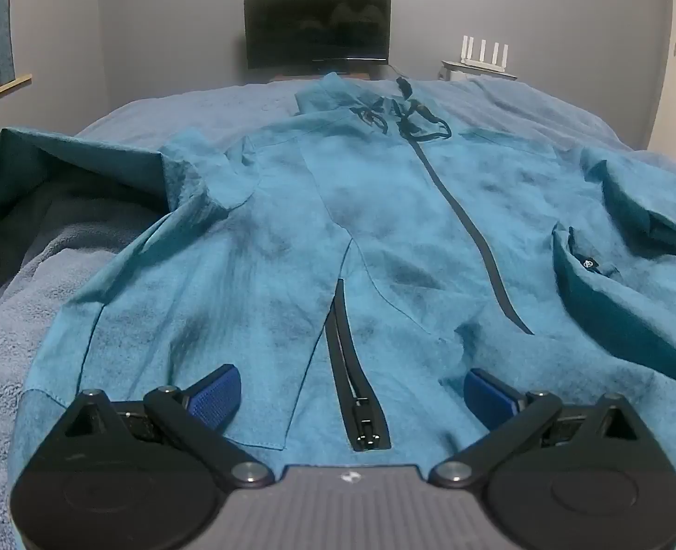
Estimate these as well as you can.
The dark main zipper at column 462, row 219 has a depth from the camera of 37.9 cm.
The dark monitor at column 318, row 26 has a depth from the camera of 145.3 cm.
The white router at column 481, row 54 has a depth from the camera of 158.8 cm.
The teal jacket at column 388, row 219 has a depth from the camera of 37.7 cm.
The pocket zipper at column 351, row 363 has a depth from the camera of 23.5 cm.
